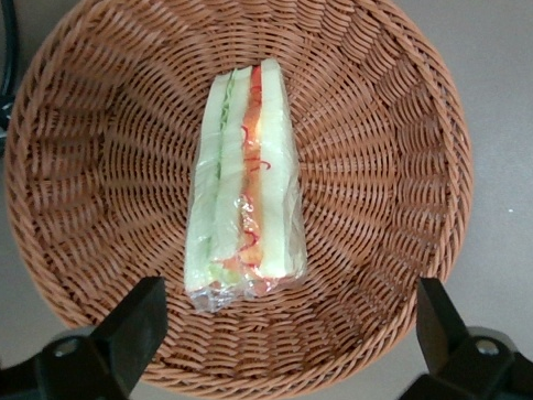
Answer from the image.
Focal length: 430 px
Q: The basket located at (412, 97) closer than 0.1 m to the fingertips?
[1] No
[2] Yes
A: [1]
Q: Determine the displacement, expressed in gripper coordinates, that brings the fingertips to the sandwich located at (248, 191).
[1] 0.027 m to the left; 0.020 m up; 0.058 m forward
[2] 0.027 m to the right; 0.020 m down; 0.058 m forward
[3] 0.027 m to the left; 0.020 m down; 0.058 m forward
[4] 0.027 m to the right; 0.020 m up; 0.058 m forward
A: [1]
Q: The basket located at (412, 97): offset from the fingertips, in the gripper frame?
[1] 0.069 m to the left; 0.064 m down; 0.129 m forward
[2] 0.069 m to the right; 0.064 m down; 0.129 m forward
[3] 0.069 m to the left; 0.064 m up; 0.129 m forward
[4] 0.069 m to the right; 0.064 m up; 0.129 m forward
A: [4]
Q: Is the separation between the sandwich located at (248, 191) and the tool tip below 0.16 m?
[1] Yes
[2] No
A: [1]
